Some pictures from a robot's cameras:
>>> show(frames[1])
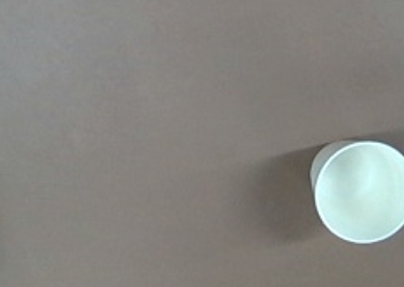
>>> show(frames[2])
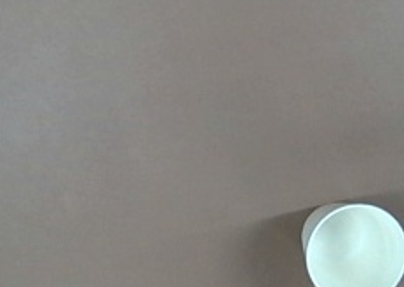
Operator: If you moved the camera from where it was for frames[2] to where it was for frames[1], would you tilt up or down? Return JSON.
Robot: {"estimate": "down"}
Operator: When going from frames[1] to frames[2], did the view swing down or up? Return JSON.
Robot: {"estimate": "up"}
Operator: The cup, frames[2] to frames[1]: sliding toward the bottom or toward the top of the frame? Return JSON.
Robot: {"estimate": "toward the top"}
